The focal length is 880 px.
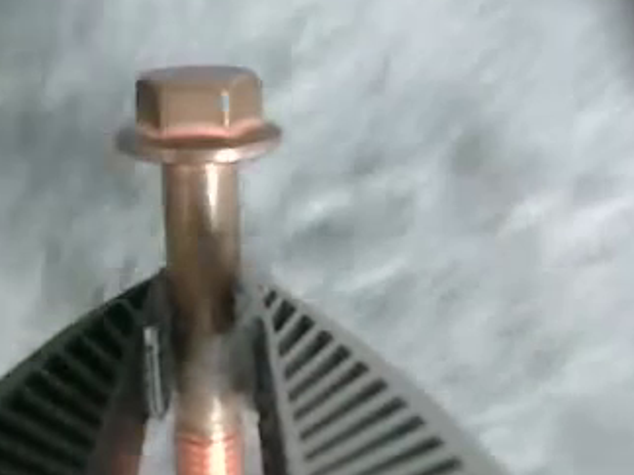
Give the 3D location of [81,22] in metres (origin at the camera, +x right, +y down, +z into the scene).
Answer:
(-0.039, -0.035, 0.141)

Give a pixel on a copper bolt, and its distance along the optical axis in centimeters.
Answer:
(200,194), 10.9 centimeters

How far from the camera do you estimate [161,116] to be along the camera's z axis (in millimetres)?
105

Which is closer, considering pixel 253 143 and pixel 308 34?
pixel 253 143

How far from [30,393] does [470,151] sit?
98mm

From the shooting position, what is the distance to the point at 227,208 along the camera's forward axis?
0.112m

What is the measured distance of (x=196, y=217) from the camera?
11.0 cm

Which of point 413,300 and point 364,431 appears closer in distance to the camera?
point 364,431

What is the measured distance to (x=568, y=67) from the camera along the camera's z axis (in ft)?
0.568

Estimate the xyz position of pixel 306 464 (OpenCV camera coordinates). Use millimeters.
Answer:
(-1, 23, 91)

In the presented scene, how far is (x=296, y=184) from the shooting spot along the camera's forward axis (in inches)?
6.19

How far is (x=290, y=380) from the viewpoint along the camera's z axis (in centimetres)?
10.4

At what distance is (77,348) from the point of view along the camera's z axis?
0.112m

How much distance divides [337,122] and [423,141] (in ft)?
0.057

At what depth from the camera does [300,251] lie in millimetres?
159

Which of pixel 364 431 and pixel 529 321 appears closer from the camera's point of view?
pixel 364 431

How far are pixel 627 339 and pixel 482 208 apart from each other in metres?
0.042

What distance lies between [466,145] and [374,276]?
0.030 metres
